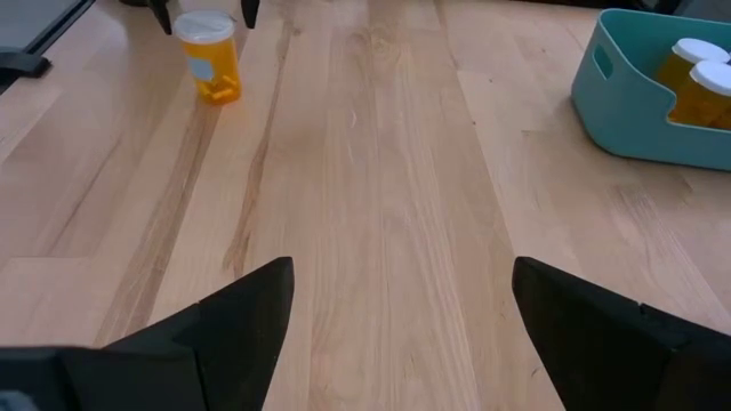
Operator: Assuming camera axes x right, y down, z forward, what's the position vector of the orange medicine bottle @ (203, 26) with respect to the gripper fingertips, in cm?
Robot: (-14.2, -16.3, 18.4)
